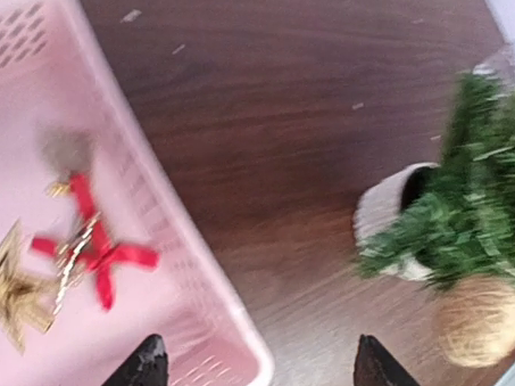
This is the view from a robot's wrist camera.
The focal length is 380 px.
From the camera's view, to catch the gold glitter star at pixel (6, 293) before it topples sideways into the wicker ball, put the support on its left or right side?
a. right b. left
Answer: a
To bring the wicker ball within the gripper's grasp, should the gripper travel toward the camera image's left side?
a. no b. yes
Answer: a
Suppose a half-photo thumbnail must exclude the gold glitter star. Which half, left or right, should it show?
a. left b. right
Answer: b
